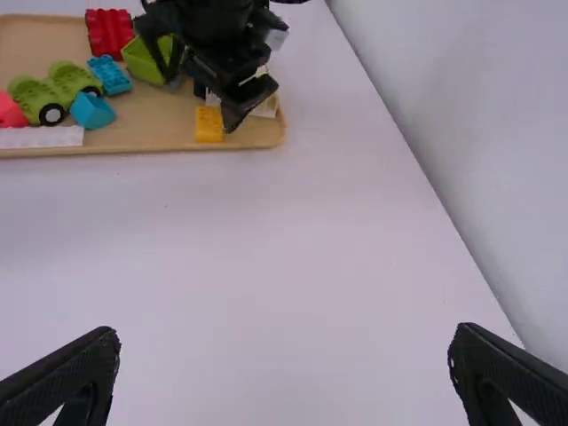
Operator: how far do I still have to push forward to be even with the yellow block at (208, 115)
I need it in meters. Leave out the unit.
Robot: 0.380
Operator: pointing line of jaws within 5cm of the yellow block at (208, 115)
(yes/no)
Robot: No.
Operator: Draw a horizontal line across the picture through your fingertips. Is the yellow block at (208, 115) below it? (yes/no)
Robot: No.
